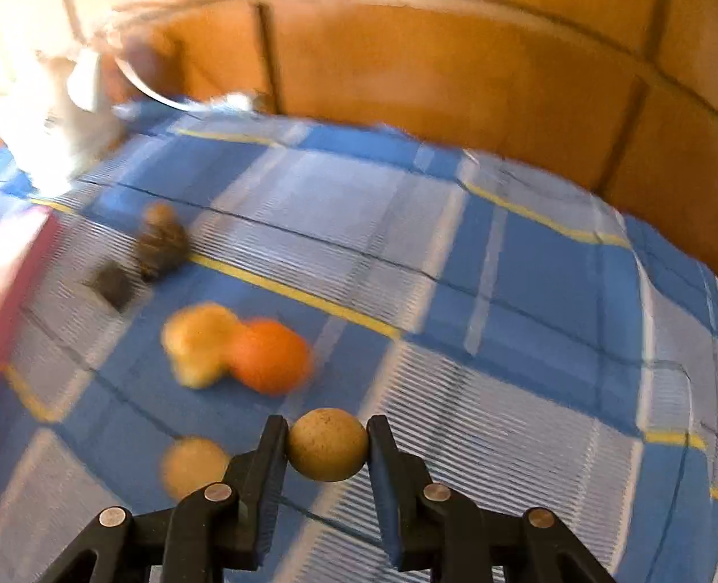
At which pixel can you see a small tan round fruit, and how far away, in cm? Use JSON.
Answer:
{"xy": [328, 444], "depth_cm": 9.8}

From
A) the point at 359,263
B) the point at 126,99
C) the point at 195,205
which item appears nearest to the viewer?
the point at 359,263

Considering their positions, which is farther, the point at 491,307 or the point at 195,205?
the point at 195,205

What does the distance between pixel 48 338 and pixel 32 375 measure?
0.104ft

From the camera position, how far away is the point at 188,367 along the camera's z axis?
15.9 cm

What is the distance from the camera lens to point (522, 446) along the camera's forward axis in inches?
6.20

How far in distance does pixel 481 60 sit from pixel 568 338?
0.840 ft

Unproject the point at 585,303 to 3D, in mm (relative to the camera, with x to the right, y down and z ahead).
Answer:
(162, 4, 214)

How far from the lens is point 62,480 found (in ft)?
0.413

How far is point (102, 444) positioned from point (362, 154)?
30.2cm

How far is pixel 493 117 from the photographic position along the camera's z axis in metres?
0.306

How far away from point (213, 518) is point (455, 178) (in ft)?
0.960

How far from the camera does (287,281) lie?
21.8 cm

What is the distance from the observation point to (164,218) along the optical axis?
23.2 cm

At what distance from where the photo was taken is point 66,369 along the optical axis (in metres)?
0.170

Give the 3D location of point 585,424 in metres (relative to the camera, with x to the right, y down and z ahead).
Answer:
(0.134, 0.072, 0.163)

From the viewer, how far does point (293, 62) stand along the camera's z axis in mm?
334

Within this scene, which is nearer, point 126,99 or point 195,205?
point 195,205
